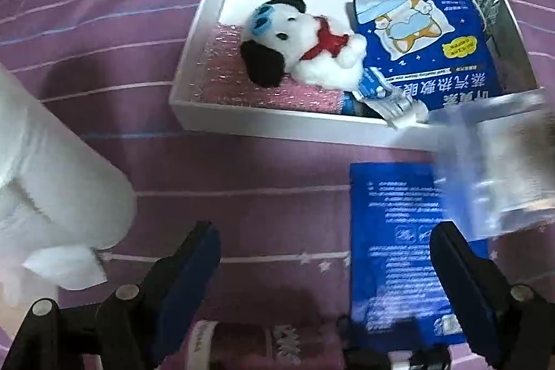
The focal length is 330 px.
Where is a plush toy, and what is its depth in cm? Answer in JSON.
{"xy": [283, 39], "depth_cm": 18.6}
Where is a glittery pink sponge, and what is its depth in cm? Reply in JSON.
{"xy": [223, 80], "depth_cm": 22.0}
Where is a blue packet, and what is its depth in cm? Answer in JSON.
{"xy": [426, 37], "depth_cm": 23.0}
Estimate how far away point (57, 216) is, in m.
0.114
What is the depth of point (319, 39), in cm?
18.9
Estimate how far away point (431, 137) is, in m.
0.206
